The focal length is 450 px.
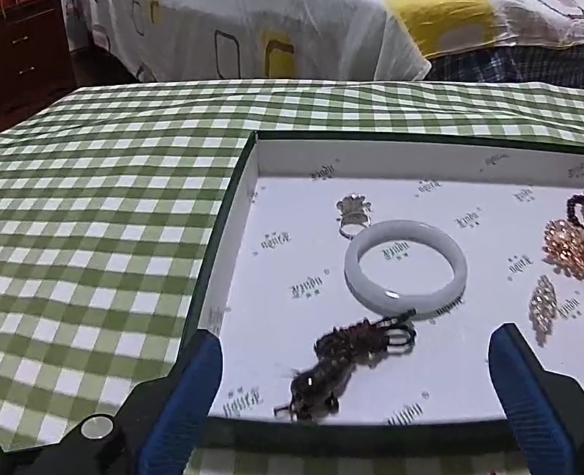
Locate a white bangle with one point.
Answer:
(406, 269)

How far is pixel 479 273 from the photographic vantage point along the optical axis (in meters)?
0.246

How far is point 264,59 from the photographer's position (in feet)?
2.413

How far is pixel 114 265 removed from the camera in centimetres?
26.8

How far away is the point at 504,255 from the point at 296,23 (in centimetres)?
53.0

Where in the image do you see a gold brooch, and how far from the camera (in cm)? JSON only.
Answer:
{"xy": [567, 243], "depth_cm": 24.3}

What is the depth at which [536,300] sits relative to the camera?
0.731 feet

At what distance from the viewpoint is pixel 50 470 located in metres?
0.068

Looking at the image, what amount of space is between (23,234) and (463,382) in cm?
30.9

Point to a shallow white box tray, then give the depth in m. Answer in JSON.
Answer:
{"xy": [571, 159], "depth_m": 0.294}

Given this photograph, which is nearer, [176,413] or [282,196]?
[176,413]

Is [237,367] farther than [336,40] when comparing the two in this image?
No

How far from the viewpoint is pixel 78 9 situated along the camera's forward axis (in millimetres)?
1813

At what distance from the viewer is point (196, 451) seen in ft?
0.591

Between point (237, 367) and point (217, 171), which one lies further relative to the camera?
point (217, 171)

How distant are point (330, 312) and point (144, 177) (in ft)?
0.635

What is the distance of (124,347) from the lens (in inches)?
8.77

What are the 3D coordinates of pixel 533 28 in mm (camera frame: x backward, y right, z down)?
(-679, 437, -390)

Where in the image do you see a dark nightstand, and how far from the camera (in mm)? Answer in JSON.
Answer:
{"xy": [21, 53], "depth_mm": 1621}

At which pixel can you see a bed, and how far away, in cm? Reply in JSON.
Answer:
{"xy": [351, 1], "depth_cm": 54.1}

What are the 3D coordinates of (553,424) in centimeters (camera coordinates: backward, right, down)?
(-7.1, 4.9, 3.7)

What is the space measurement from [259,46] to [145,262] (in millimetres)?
581
